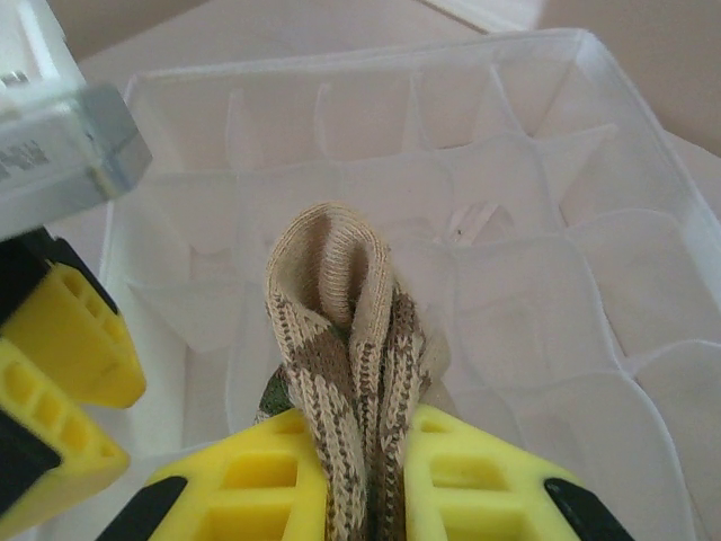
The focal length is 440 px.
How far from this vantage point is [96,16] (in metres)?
0.514

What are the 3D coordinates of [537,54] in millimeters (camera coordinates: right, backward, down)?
(132, -324, -159)

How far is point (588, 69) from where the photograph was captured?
31.3 cm

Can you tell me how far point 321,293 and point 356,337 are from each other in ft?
0.058

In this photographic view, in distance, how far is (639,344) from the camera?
11.78 inches

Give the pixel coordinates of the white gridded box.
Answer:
(530,125)

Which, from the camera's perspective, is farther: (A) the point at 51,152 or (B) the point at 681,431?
(B) the point at 681,431

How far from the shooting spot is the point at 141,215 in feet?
0.930

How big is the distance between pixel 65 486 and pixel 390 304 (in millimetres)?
109

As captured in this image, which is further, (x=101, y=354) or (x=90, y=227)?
(x=90, y=227)

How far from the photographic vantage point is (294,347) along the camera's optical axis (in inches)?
3.06

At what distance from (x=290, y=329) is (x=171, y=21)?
22.70 inches

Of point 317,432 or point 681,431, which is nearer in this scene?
point 317,432

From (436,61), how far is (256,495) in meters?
0.324

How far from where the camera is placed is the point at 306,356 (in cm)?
7.7

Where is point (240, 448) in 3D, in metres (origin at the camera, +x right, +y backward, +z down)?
(-0.019, -0.072, 0.029)

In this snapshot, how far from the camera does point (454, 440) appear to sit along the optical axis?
0.245 ft

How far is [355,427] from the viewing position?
0.230 feet

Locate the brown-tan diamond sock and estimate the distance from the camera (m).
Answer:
(339, 306), 0.094 m
